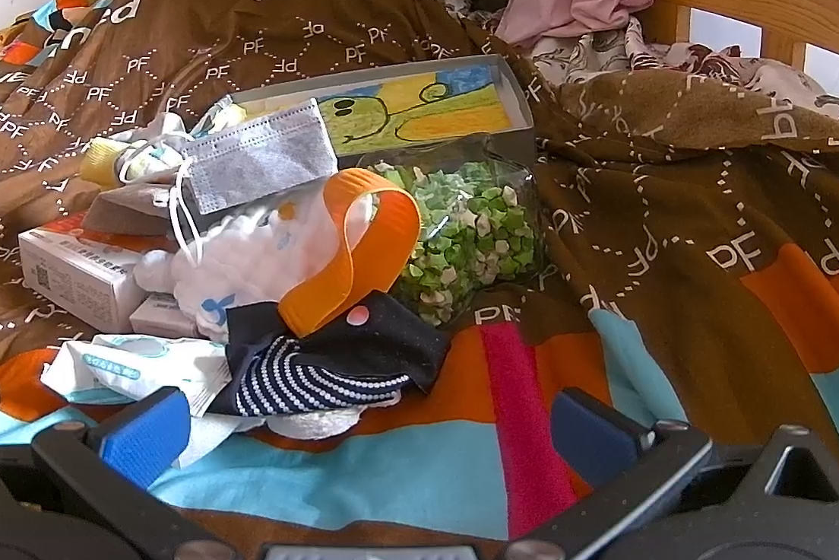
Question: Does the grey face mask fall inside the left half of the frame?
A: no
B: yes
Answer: B

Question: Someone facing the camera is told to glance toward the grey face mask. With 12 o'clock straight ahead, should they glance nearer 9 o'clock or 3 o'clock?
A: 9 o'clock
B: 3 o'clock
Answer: B

